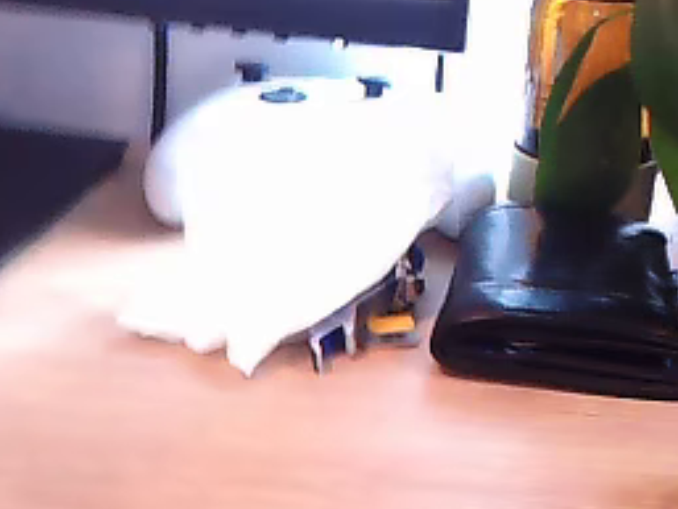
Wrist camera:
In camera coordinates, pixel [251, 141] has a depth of 47.7 centimeters.
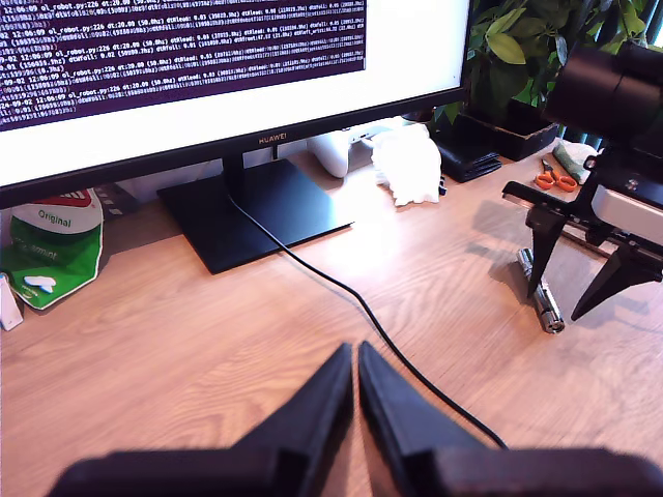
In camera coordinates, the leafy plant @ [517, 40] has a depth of 63.1 centimeters.
